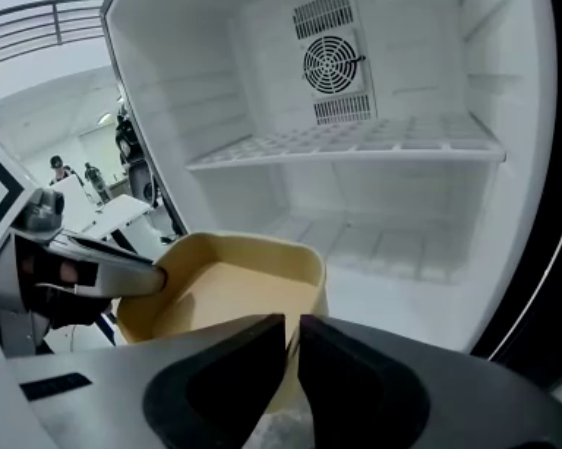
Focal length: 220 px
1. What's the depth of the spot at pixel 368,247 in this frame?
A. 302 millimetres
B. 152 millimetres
A
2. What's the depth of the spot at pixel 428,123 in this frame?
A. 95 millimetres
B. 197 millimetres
B
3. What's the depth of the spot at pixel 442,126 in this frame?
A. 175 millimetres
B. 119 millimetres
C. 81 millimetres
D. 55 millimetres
A
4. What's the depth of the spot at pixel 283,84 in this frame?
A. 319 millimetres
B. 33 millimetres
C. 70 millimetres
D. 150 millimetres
A
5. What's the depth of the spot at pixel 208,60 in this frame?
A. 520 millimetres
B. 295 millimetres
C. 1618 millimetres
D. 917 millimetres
B
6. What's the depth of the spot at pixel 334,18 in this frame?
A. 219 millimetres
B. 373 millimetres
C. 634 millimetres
A
